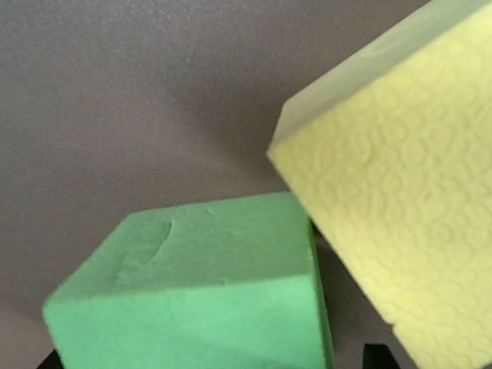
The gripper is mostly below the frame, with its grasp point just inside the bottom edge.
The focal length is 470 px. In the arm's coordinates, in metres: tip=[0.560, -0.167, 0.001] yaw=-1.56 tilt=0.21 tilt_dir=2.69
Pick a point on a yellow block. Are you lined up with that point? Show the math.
Yellow block: at (469, 172)
Spot straight below the gripper: (229, 352)
Gap right in the picture ≈ 0.055 m
Gap up in the picture ≈ 0.084 m
Picture right, in the arm's axes = (cos(yaw), sin(yaw)) = (cos(-1.56), sin(-1.56)) = (0.011, -1.000)
Picture up, in the arm's axes = (-sin(yaw), cos(yaw)) = (1.000, 0.011)
Move = gap right * picture right + gap up * picture up = 0.055 * (0.011, -1.000) + 0.084 * (1.000, 0.011) = (0.085, -0.054) m
Target = tip + move = (0.560, -0.167) + (0.085, -0.054) = (0.645, -0.221) m
Length of the move = sqrt(0.085^2 + (-0.054)^2) = 0.101 m
Lined up (within 0.02 m)? 0.101 >= 0.02, so no
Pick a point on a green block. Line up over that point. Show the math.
Green block: at (192, 294)
Spot straight below the gripper: (229, 352)
Gap right in the picture ≈ 0.005 m (as if seen from straight overhead; perspective puts the point's pixel left of the landing spot)
Gap up in the picture ≈ 0.058 m
Picture right, in the arm's axes = (cos(yaw), sin(yaw)) = (cos(-1.56), sin(-1.56)) = (0.011, -1.000)
Picture up, in the arm's axes = (-sin(yaw), cos(yaw)) = (1.000, 0.011)
Move = gap right * picture right + gap up * picture up = 0.005 * (0.011, -1.000) + 0.058 * (1.000, 0.011) = (0.058, -0.004) m
Target = tip + move = (0.560, -0.167) + (0.058, -0.004) = (0.618, -0.171) m
Length of the move = sqrt(0.058^2 + (-0.004)^2) = 0.058 m
Lined up before the move (within 0.02 m)? 0.058 >= 0.02, so no
